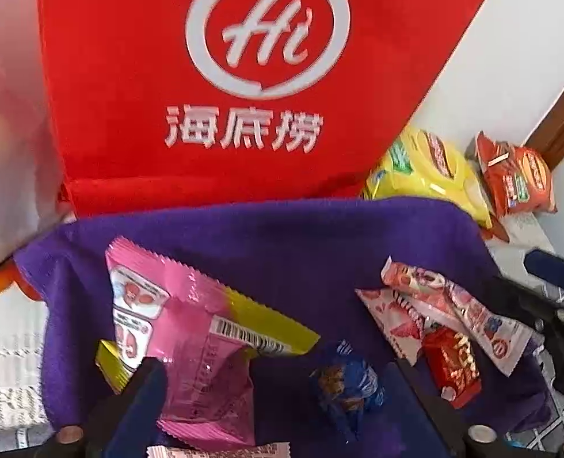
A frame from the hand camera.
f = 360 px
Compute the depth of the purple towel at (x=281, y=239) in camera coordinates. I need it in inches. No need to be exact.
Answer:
10 in.
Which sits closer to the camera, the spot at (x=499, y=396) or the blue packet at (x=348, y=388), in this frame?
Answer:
The nearer one is the blue packet at (x=348, y=388).
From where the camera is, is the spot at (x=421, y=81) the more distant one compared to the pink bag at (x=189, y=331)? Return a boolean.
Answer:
True
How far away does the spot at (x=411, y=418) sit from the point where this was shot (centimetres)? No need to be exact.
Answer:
About 8 cm.
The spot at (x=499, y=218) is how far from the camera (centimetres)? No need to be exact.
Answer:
Somewhere near 42 cm.
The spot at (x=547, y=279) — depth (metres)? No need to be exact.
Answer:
Its depth is about 0.17 m.
